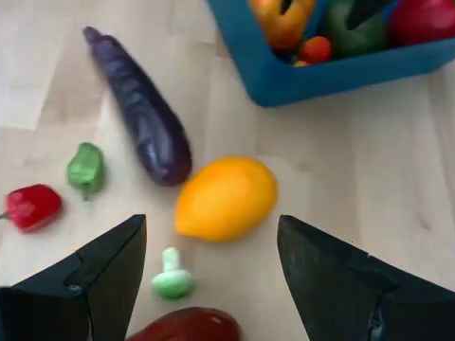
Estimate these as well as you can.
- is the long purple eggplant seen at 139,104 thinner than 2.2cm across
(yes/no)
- no
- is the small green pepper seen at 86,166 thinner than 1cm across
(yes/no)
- no
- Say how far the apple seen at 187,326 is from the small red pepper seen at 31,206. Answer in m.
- Just about 0.130m.
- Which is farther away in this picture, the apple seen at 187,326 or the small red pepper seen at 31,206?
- The small red pepper is further away.
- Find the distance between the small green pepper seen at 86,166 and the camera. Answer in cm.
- 22.5cm, roughly.
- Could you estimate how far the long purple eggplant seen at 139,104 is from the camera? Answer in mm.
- About 233mm from the camera.
